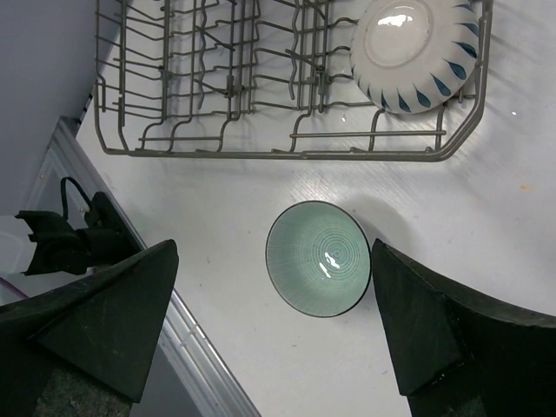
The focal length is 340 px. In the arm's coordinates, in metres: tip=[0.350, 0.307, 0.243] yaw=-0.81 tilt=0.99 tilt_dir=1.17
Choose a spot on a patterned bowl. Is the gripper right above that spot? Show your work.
Patterned bowl: pixel (413, 47)
Going straight down, the gripper lands at: (400, 225)
Error right in the image ≈ 0.028 m
Error up in the image ≈ 0.146 m
Image right, in the arm's axes = (cos(yaw), sin(yaw)) = (cos(-0.81), sin(-0.81)) = (0.689, -0.724)
Image up, in the arm's axes = (-sin(yaw), cos(yaw)) = (0.724, 0.689)
Move = error right * image right + error up * image up = 0.028 * (0.689, -0.724) + 0.146 * (0.724, 0.689) = (0.125, 0.080) m
Target = tip + move = (0.350, 0.307) + (0.125, 0.080) = (0.475, 0.387) m
Distance to move = sqrt(0.125^2 + 0.080^2) = 0.148 m
Lined up (within 0.02 m)? 0.148 >= 0.02, so no
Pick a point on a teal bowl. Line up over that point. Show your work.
Teal bowl: pixel (317, 247)
Going straight down, the gripper lands at: (400, 225)
Error right in the image ≈ -0.084 m
Error up in the image ≈ -0.025 m
Image right, in the arm's axes = (cos(yaw), sin(yaw)) = (cos(-0.81), sin(-0.81)) = (0.689, -0.724)
Image up, in the arm's axes = (-sin(yaw), cos(yaw)) = (0.724, 0.689)
Move = error right * image right + error up * image up = -0.084 * (0.689, -0.724) + (-0.025) * (0.724, 0.689) = (-0.076, 0.044) m
Target = tip + move = (0.350, 0.307) + (-0.076, 0.044) = (0.274, 0.351) m
Distance to move = sqrt((-0.076)^2 + 0.044^2) = 0.088 m
Lined up already (within 0.02 m)? 0.088 >= 0.02, so no
